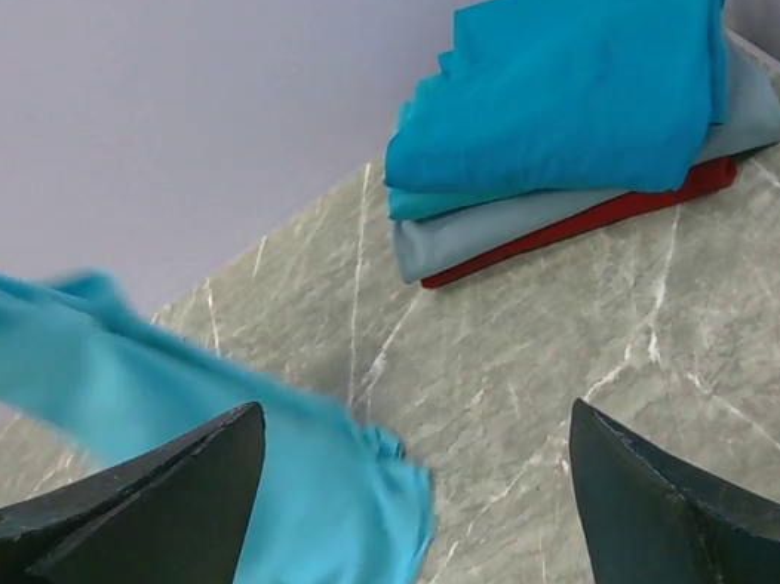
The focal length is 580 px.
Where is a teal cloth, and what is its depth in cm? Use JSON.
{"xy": [568, 89], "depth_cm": 36.6}
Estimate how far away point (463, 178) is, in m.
0.39
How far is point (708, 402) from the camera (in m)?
0.33
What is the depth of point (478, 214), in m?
0.42
